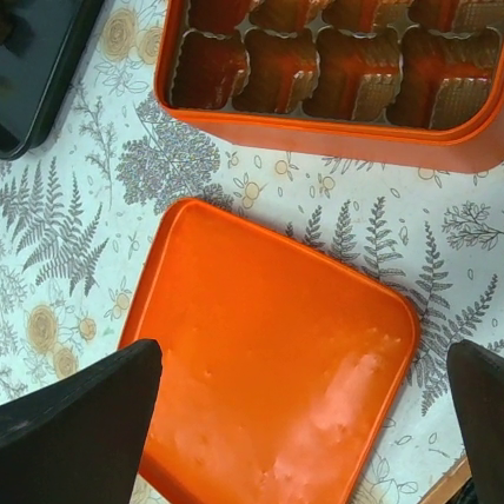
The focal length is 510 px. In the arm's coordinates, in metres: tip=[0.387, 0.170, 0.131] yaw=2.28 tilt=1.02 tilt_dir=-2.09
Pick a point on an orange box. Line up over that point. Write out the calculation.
Orange box: at (469, 147)
Going straight down, the gripper lands at: (424, 335)
Offset right in the image ≈ 0.032 m
Offset up in the image ≈ 0.078 m
Image right, in the arm's axes = (cos(yaw), sin(yaw)) = (cos(2.28), sin(2.28)) = (-0.651, 0.759)
Image up, in the arm's axes = (-sin(yaw), cos(yaw)) = (-0.759, -0.651)
Move = offset right · image right + offset up · image up = 0.032 · (-0.651, 0.759) + 0.078 · (-0.759, -0.651) = (-0.080, -0.026) m
Goal = tip + move = (0.387, 0.170) + (-0.080, -0.026) = (0.307, 0.144) m
Distance to move = √((-0.080)² + (-0.026)²) = 0.084 m
Lined up already (within 0.02 m)? 0.084 ≥ 0.02, so no
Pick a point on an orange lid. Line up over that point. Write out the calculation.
Orange lid: at (285, 335)
Going straight down, the gripper lands at: (424, 335)
Offset right in the image ≈ -0.082 m
Offset up in the image ≈ -0.001 m
Image right, in the arm's axes = (cos(yaw), sin(yaw)) = (cos(2.28), sin(2.28)) = (-0.651, 0.759)
Image up, in the arm's axes = (-sin(yaw), cos(yaw)) = (-0.759, -0.651)
Move = offset right · image right + offset up · image up = -0.082 · (-0.651, 0.759) + (-0.001) · (-0.759, -0.651) = (0.054, -0.062) m
Goal = tip + move = (0.387, 0.170) + (0.054, -0.062) = (0.441, 0.108) m
Distance to move = √(0.054² + (-0.062)²) = 0.082 m
Lined up already (within 0.02 m)? 0.082 ≥ 0.02, so no
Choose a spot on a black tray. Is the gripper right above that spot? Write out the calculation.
Black tray: at (8, 114)
Going straight down, the gripper lands at: (424, 335)
Offset right in the image ≈ -0.366 m
Offset up in the image ≈ 0.188 m
Image right, in the arm's axes = (cos(yaw), sin(yaw)) = (cos(2.28), sin(2.28)) = (-0.651, 0.759)
Image up, in the arm's axes = (-sin(yaw), cos(yaw)) = (-0.759, -0.651)
Move = offset right · image right + offset up · image up = -0.366 · (-0.651, 0.759) + 0.188 · (-0.759, -0.651) = (0.096, -0.400) m
Goal = tip + move = (0.387, 0.170) + (0.096, -0.400) = (0.483, -0.230) m
Distance to move = √(0.096² + (-0.400)²) = 0.411 m
Lined up (within 0.02 m)? 0.411 ≥ 0.02, so no
